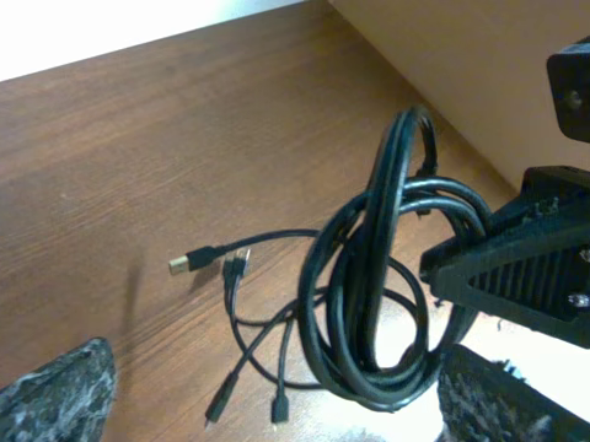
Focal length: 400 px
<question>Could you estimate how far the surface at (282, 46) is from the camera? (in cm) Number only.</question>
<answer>77.3</answer>
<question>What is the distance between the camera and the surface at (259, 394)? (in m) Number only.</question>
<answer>0.460</answer>
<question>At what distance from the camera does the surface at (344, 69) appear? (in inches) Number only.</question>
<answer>31.9</answer>
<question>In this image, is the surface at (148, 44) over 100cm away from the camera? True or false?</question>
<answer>False</answer>
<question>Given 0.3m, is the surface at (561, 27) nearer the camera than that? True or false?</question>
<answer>False</answer>
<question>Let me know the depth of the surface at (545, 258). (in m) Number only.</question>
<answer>0.172</answer>
